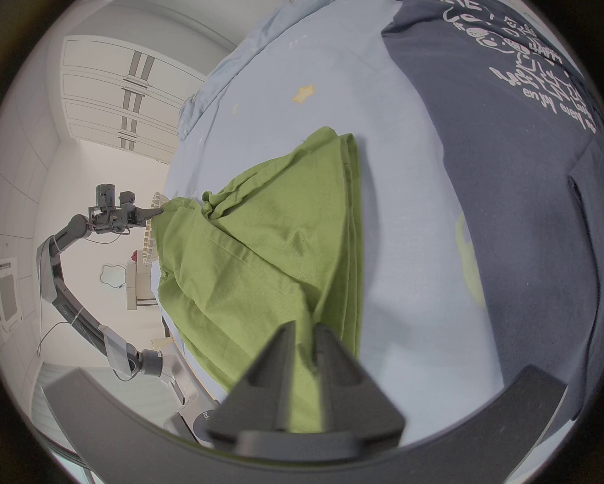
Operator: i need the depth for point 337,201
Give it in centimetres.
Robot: 9.3 cm.
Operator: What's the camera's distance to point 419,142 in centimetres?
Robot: 7.9 cm.
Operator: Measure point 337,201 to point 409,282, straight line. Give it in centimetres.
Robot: 6.1 cm.
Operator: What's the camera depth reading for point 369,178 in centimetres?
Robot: 9.8 cm.
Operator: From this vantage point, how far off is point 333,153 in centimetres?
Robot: 9.4 cm.
